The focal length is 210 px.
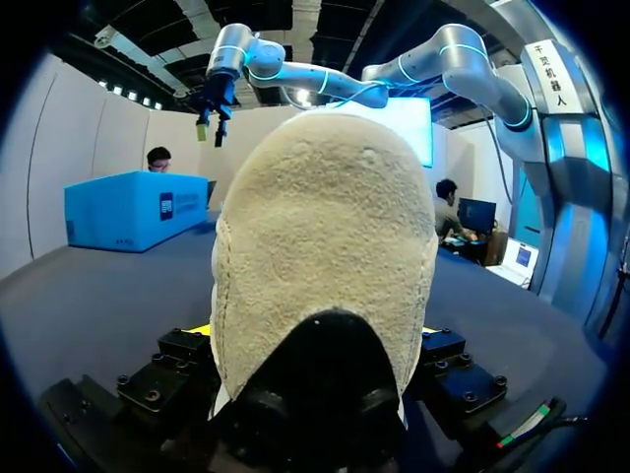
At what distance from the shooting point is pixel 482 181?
2083 mm

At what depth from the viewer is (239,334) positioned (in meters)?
0.05

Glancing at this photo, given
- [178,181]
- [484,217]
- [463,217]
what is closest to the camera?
[178,181]

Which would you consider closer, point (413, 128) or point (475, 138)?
point (413, 128)

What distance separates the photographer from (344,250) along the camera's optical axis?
0.06 m

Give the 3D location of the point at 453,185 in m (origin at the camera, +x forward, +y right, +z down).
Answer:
(1.750, 1.455, -0.576)

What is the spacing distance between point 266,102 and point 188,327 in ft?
16.40

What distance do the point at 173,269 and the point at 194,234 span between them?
0.23 meters

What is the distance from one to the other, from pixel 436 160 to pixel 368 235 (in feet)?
8.38

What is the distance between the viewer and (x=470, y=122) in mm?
2816

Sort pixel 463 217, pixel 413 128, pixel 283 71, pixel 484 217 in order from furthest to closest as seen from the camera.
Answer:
pixel 463 217 → pixel 484 217 → pixel 413 128 → pixel 283 71

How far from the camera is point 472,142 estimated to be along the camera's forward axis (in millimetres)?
2180

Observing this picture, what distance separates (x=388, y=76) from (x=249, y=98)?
4.51 metres

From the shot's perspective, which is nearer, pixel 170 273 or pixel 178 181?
pixel 170 273

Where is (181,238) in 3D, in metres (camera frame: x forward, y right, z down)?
(0.383, -0.282, -0.005)

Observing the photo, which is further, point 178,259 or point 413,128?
point 413,128

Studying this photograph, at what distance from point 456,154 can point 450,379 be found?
290.9 cm

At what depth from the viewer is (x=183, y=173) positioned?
216.9 centimetres

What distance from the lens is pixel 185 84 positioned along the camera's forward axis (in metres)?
3.01

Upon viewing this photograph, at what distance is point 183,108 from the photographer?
11.729 ft

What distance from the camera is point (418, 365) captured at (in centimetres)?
6.3

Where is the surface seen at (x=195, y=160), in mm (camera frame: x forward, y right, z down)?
(2228, -1516, -1045)

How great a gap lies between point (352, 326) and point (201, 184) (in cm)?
63.1
